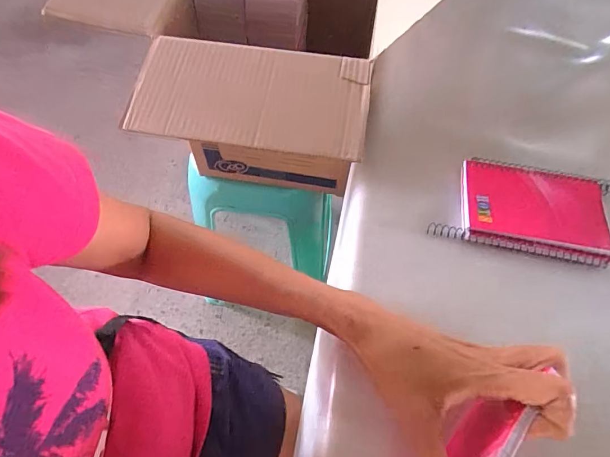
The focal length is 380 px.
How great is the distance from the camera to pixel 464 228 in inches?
14.45

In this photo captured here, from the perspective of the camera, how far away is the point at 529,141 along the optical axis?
43.4 cm

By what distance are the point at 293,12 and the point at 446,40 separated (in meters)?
0.242

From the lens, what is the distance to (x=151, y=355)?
0.405 meters

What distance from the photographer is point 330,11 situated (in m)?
0.720

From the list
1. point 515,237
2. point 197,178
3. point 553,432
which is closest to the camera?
point 553,432

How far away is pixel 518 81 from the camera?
469 mm

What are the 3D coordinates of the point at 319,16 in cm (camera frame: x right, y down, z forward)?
(2.7, -42.4, 73.6)

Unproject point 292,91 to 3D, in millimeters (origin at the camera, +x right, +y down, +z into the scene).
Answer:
(-16, -166, 448)

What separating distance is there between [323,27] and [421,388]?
0.724 m

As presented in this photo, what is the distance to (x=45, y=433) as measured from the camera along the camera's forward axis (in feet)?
0.690

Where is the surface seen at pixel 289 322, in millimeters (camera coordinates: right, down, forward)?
(-48, 271, 1116)

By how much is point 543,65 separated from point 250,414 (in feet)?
1.840

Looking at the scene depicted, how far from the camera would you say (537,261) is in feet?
1.194

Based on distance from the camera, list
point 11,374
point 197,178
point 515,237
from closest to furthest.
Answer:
point 11,374 < point 515,237 < point 197,178

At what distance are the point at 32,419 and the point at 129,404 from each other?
0.529 ft

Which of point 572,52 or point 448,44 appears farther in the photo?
point 572,52

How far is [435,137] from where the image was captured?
1.474 feet

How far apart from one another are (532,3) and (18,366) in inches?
28.47

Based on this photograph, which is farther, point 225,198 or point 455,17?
point 225,198

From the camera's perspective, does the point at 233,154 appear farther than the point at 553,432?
Yes

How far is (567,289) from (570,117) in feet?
0.733

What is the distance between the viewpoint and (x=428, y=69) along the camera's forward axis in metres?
0.440
